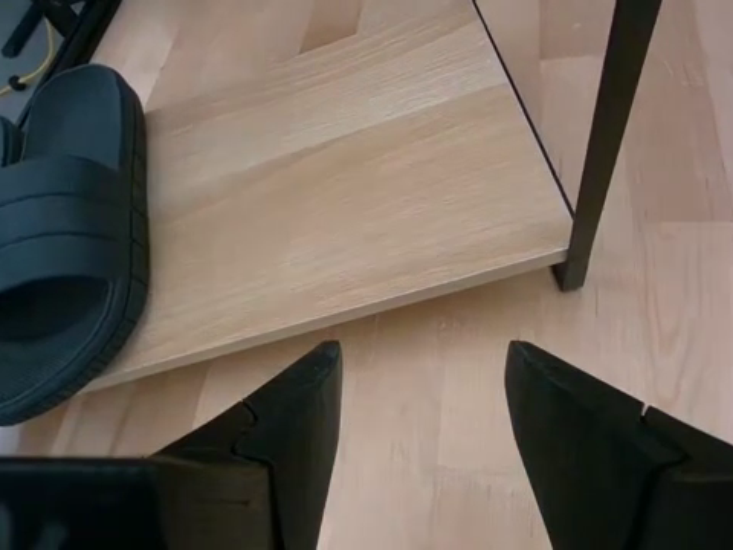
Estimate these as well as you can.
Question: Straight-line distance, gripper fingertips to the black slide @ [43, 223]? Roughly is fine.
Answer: About 23 cm

